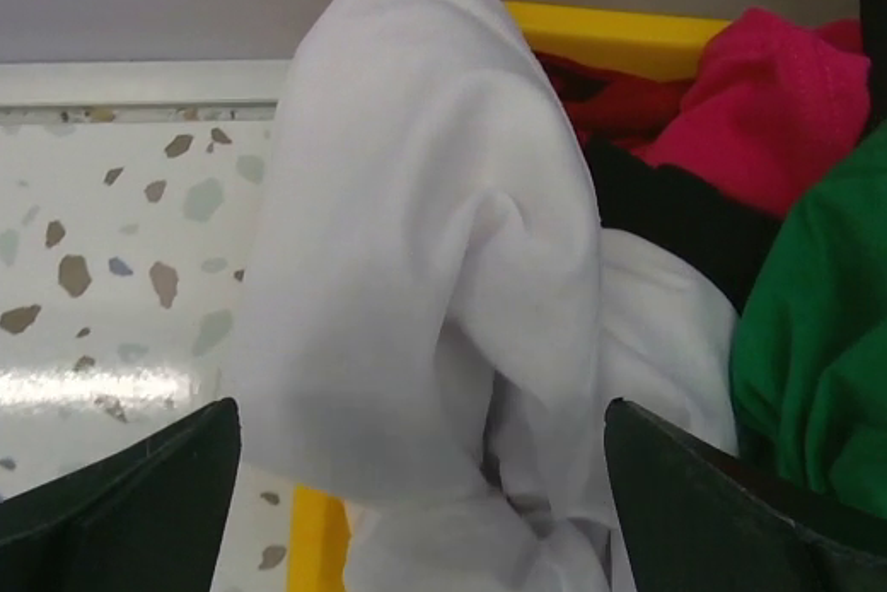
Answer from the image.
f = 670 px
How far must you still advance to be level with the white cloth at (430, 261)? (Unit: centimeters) 3.5 centimeters
